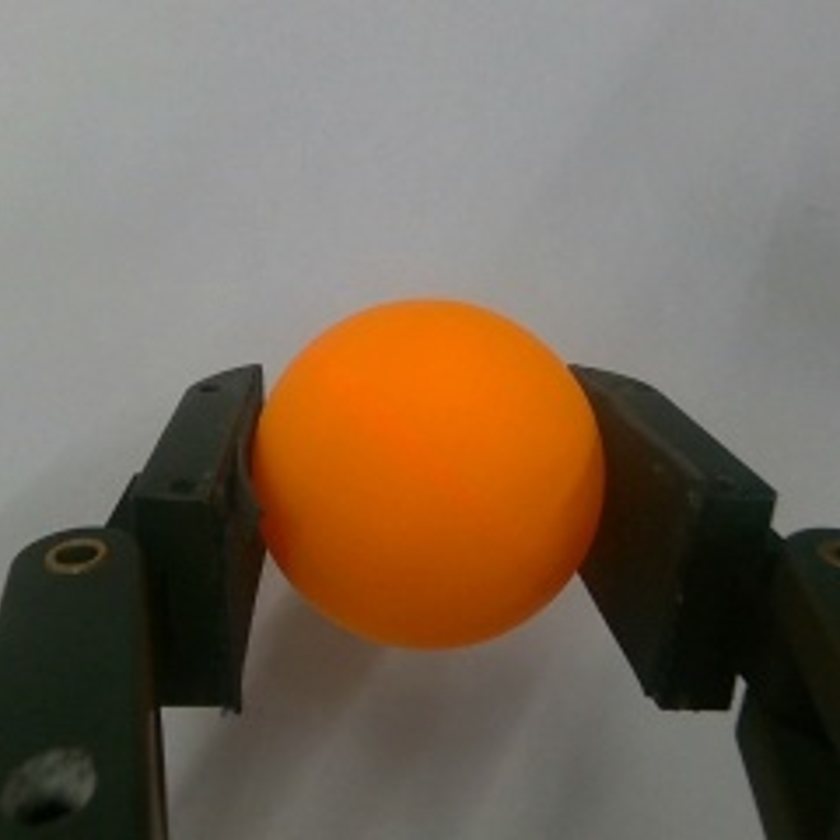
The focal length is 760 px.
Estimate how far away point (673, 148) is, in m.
0.186
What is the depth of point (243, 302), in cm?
15.1
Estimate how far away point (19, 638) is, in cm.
6.1
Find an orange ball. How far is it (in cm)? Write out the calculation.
Pixel: (425, 439)
Endpoints: (253, 474), (603, 474)
Size in the image = 603 - 253 = 350 px
Real size ≈ 4.0 cm
Depth = focal length × real size / size in the image = 760 × 4.0 / 350 = 8.7 cm
